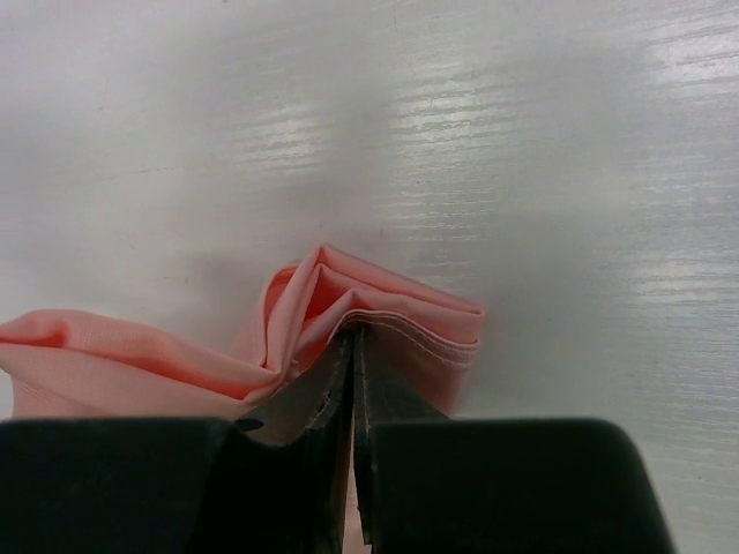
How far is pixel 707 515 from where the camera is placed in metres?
0.128

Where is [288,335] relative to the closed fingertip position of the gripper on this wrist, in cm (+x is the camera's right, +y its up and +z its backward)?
(-2.2, 0.1, -0.1)

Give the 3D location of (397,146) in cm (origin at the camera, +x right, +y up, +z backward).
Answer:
(0.7, 3.8, -12.9)

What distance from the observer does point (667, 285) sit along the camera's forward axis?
11.4 cm

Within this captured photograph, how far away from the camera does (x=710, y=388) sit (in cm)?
11.7

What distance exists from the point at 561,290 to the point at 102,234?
0.581ft

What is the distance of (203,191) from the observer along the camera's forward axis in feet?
0.528

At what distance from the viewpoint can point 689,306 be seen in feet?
0.372

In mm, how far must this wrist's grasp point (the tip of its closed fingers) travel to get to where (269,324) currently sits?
31

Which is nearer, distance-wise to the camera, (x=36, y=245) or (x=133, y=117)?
(x=133, y=117)

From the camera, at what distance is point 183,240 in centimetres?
17.2

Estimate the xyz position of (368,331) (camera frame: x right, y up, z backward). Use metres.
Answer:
(-0.001, -0.016, -0.140)

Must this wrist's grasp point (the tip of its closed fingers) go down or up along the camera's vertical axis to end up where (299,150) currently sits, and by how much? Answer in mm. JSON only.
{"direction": "up", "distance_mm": 60}

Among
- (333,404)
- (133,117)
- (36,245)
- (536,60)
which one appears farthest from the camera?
(36,245)

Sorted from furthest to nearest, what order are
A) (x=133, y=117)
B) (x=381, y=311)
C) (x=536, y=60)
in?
(x=133, y=117) → (x=381, y=311) → (x=536, y=60)

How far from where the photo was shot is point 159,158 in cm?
16.4

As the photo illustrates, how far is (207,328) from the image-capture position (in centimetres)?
18.1

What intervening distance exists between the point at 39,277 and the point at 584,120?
237 millimetres

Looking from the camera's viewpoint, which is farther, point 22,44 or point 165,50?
point 22,44

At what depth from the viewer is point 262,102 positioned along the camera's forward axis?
0.142 metres

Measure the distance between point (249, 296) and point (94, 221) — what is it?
7.9cm

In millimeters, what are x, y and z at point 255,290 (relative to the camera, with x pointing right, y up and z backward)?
(-42, -4, -165)

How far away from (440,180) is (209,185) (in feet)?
0.270

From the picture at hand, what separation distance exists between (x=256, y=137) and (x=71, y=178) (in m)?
0.095

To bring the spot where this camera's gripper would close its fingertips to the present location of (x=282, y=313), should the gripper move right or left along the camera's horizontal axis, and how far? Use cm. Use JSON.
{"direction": "left", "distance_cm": 2.5}

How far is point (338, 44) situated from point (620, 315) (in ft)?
0.351

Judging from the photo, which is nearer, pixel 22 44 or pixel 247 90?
pixel 247 90
